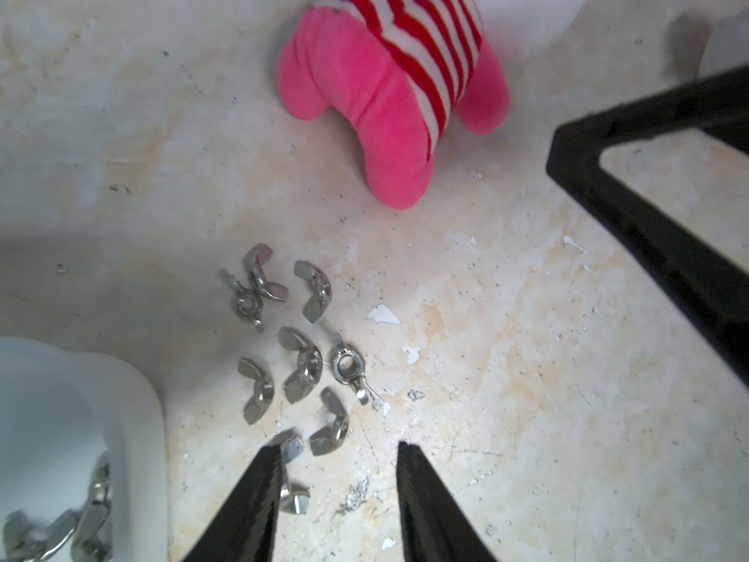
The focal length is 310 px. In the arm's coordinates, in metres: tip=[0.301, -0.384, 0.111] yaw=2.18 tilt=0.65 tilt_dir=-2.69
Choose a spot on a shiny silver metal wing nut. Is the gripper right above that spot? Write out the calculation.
Shiny silver metal wing nut: pixel (304, 270)
Spot straight below the gripper: (330, 402)
Error right in the picture ≈ -0.016 m
Error up in the picture ≈ 0.073 m
Picture right, in the arm's axes = (cos(yaw), sin(yaw)) = (cos(2.18), sin(2.18)) = (-0.572, 0.820)
Picture up, in the arm's axes = (-sin(yaw), cos(yaw)) = (-0.820, -0.572)
Move = error right × picture right + error up × picture up = -0.016 × (-0.572, 0.820) + 0.073 × (-0.820, -0.572) = (-0.051, -0.055) m
Goal = tip + move = (0.301, -0.384) + (-0.051, -0.055) = (0.250, -0.439) m
Length of the move = √((-0.051)² + (-0.055)²) = 0.075 m
Lined up (within 0.02 m)? 0.075 ≥ 0.02, so no
